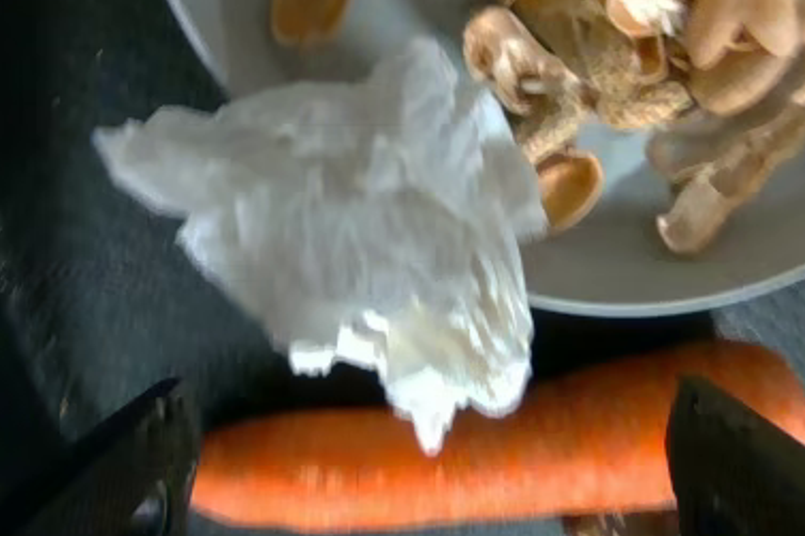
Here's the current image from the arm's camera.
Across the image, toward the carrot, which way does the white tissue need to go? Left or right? right
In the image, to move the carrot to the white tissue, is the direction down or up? up
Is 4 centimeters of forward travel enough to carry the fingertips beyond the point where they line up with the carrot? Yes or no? yes
